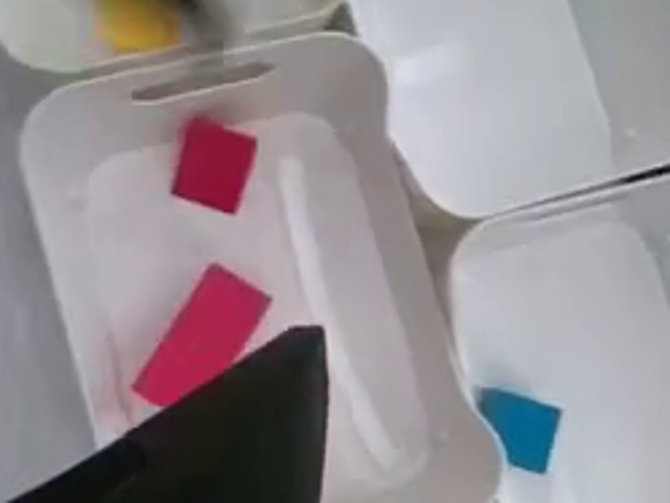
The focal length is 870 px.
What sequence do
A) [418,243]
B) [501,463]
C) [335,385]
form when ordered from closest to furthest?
[501,463]
[418,243]
[335,385]

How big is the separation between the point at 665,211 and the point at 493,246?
0.273 feet

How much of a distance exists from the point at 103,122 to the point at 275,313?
0.111 m

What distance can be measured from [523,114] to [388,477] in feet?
0.617

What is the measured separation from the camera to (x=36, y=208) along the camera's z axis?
1.043 ft

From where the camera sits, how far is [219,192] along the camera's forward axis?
39.8cm

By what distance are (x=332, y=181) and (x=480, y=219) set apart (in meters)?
0.096

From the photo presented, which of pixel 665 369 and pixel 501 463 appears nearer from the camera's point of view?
pixel 501 463

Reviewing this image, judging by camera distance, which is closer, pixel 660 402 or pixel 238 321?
pixel 238 321

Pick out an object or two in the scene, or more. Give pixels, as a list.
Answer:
- blue block (517, 429)

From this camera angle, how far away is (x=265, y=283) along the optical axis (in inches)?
15.88

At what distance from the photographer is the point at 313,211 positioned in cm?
41.0

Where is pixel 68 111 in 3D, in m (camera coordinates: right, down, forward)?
(-0.098, -0.052, 0.336)

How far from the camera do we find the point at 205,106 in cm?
38.0

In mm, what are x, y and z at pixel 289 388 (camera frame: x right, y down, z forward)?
(-4, 14, 92)

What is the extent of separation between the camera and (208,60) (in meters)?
0.336

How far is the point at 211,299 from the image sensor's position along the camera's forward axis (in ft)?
1.210

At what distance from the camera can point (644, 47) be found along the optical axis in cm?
39.3
